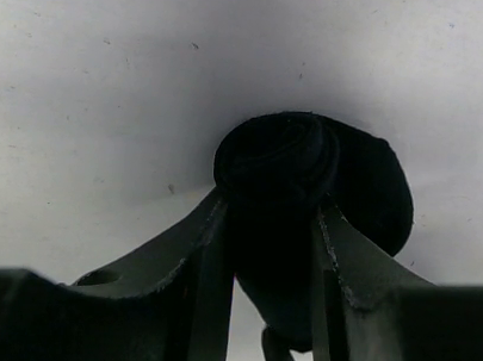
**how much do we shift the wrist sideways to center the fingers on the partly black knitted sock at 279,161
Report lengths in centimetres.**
Centering the tool tip on the partly black knitted sock at 279,161 calls for a sideways translation of 0.2 centimetres right.

